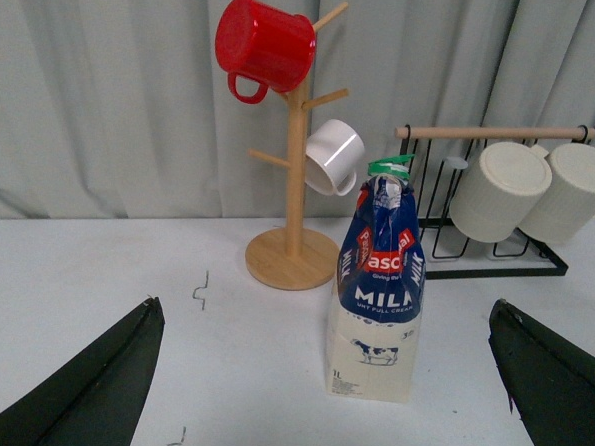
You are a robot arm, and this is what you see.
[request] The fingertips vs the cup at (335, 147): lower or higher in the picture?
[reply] lower
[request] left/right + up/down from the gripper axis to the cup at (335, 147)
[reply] 54 millimeters to the right; 94 millimeters down
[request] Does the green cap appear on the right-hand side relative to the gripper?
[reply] yes
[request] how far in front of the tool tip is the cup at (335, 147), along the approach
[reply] 373 millimeters
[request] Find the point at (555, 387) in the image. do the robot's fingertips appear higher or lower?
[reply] higher
